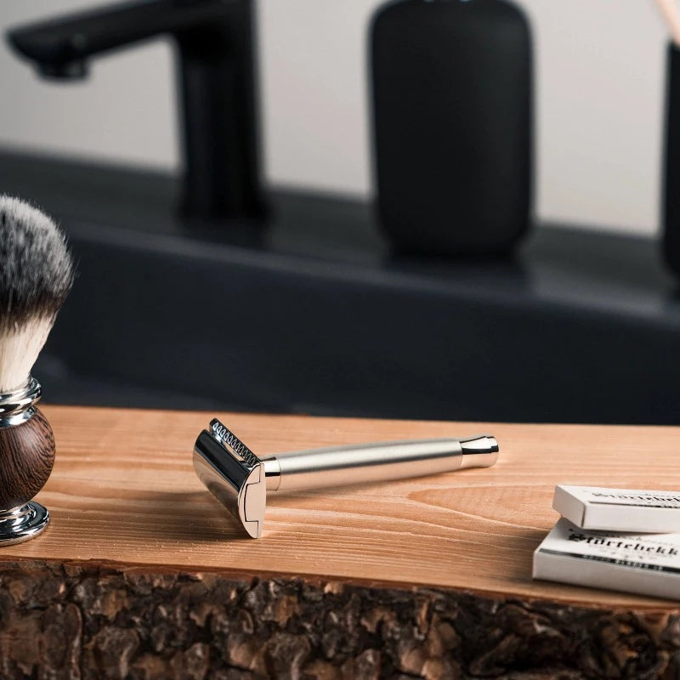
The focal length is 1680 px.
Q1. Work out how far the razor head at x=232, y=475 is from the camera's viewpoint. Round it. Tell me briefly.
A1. Maybe 0.56m.

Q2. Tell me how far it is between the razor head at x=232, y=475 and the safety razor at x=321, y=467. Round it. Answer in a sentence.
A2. I'd say 0.04m.

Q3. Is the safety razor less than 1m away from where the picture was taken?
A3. Yes.

